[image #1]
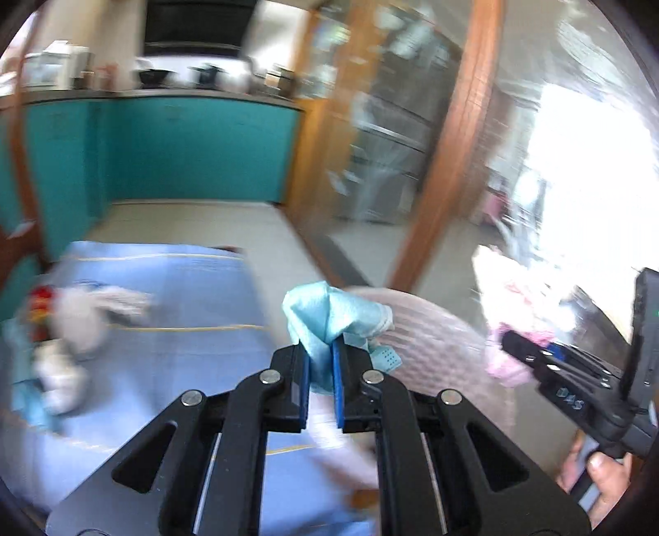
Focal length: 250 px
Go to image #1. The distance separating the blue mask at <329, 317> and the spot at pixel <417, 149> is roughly 78.6 cm.
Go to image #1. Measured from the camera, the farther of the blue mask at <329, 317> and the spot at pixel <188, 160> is the spot at pixel <188, 160>.
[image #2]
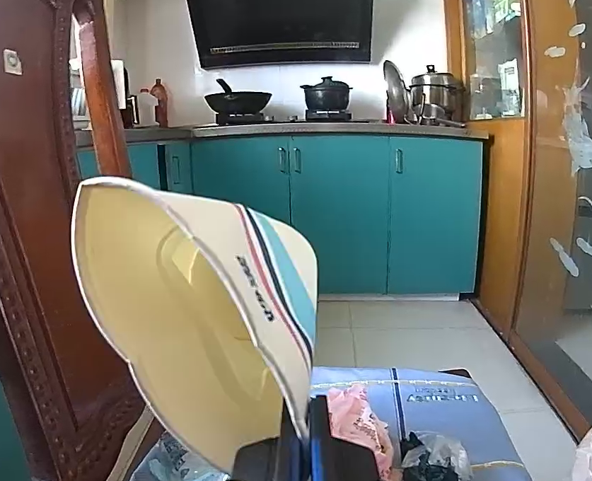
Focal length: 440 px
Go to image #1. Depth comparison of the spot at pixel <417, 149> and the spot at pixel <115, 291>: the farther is the spot at pixel <417, 149>.
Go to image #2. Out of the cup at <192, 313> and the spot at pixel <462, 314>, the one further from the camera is the spot at pixel <462, 314>.
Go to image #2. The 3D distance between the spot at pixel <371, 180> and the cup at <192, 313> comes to 178.6 cm.
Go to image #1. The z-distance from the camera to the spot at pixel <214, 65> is 141.3 cm.
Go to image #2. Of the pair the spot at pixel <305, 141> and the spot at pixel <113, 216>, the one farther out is the spot at pixel <305, 141>.
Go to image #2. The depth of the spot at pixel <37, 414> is 25.2 cm.
